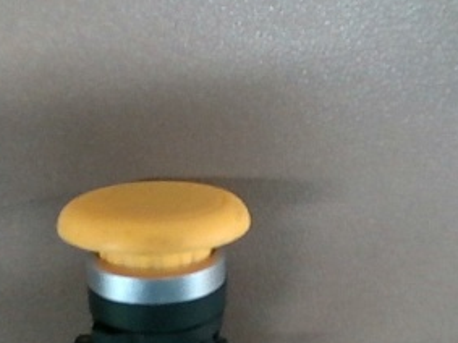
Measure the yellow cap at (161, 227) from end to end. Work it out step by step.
True size ≈ 3.8 cm
Opposite edges: (57, 227), (248, 227)
Apparent size = 248 − 57 = 191 px
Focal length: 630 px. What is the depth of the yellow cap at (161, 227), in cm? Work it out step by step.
Distance from the camera = focal length × true size ÷ apparent size = 630 × 3.8 ÷ 191 = 12.5 cm
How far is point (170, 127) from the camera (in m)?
0.141
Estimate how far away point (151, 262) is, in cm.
12.4
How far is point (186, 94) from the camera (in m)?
0.139
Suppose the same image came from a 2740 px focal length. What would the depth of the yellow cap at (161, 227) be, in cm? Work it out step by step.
Distance from the camera = focal length × true size ÷ apparent size = 2740 × 3.8 ÷ 191 = 54.5 cm
